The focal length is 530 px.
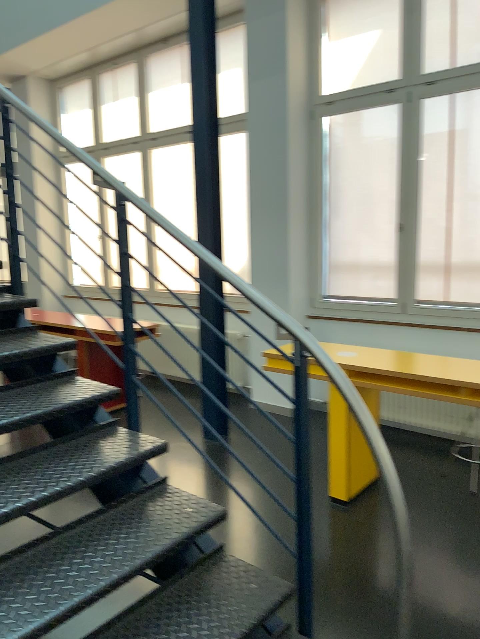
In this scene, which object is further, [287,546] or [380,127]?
[380,127]

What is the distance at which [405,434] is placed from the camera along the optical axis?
4320mm

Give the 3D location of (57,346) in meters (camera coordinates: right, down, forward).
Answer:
(-0.84, 0.16, 2.47)

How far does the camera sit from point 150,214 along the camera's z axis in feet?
6.34

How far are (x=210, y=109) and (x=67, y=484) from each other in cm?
312

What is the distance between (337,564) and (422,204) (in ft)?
9.45

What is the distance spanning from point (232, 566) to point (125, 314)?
105cm

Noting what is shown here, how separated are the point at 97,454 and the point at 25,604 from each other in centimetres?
60

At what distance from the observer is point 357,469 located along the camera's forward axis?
11.0 feet

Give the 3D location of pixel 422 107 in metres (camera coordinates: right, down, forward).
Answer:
(1.45, -1.62, 4.20)

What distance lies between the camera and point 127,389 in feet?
7.56

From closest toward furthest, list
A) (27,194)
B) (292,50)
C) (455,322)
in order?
1. (27,194)
2. (455,322)
3. (292,50)

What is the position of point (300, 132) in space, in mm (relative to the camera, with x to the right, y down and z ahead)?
(532, -1573, 4645)

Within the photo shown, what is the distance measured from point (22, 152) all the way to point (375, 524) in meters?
2.79

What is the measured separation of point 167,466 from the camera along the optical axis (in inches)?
149

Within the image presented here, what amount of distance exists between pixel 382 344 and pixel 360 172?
1.52 m

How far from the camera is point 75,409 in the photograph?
224 centimetres

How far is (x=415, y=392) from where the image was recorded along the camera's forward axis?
299cm

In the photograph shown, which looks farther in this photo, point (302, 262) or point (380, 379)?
point (302, 262)

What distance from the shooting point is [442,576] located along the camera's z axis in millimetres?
2562

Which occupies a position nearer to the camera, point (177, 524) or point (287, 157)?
point (177, 524)

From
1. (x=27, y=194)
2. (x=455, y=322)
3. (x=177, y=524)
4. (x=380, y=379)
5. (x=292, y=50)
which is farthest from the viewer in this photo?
(x=292, y=50)

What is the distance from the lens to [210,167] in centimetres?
407
